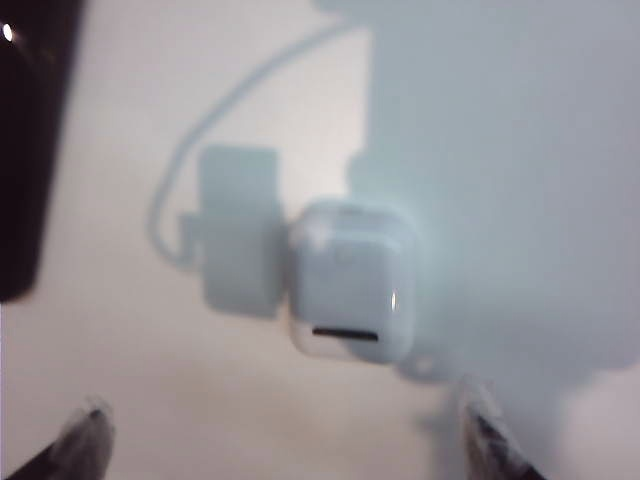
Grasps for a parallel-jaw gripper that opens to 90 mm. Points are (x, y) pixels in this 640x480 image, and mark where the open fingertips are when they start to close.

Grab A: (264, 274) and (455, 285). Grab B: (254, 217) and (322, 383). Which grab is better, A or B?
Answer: A

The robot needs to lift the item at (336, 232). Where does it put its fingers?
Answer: [[269, 273], [448, 286]]

